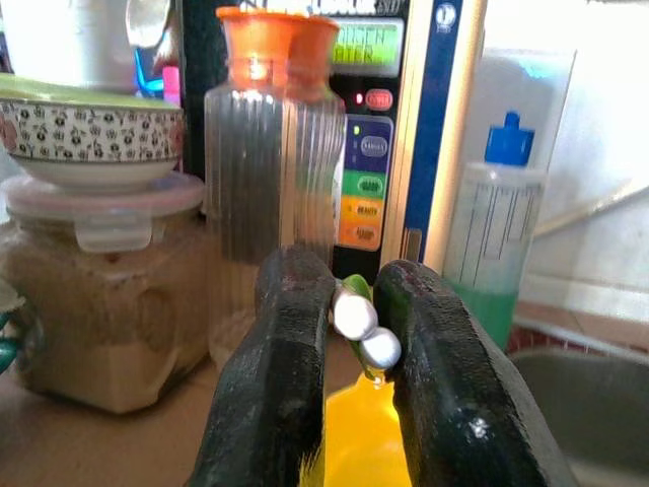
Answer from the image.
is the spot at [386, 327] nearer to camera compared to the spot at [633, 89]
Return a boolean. True
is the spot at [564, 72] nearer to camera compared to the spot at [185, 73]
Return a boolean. False
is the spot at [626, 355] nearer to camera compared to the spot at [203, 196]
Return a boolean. False
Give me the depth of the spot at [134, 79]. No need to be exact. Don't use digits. Four hundred twelve millimetres.
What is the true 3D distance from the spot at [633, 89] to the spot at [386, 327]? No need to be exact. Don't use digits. Four hundred sixty-seven millimetres.
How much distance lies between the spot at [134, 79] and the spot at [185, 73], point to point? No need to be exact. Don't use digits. One hundred seven millimetres.
